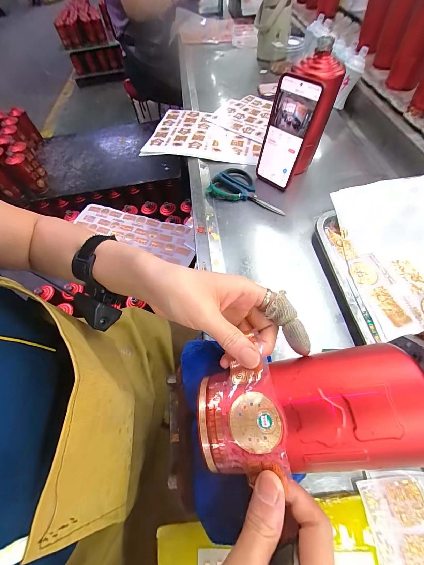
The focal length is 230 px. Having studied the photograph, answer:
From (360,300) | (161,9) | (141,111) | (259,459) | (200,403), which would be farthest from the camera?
(141,111)

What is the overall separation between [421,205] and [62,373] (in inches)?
22.50

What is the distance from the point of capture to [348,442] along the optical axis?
0.153 meters

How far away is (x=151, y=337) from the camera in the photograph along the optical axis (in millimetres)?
454

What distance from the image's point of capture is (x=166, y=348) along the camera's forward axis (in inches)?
17.51

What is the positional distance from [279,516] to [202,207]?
42.8 centimetres

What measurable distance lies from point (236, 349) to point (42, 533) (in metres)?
0.151

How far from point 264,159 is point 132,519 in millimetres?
627

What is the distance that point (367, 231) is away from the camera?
390 millimetres

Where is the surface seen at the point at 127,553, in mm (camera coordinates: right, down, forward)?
(-107, 344, 293)

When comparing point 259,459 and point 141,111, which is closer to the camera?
point 259,459

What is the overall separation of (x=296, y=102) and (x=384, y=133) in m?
0.457

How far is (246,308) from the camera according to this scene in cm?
22.1

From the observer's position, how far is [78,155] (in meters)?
1.273

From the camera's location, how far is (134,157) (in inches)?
48.84

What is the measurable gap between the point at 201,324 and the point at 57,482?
0.126 metres

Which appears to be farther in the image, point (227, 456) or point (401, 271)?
point (401, 271)

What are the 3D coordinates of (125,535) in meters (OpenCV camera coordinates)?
(-0.113, 0.332, 0.303)

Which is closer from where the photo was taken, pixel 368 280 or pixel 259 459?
pixel 259 459

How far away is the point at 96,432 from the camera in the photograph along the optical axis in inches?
6.19

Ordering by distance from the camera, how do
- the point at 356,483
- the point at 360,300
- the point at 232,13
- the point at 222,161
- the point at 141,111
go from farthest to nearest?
1. the point at 141,111
2. the point at 232,13
3. the point at 222,161
4. the point at 360,300
5. the point at 356,483

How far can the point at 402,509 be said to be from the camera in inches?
8.84

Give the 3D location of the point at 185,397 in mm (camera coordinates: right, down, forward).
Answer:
(-28, 122, 245)
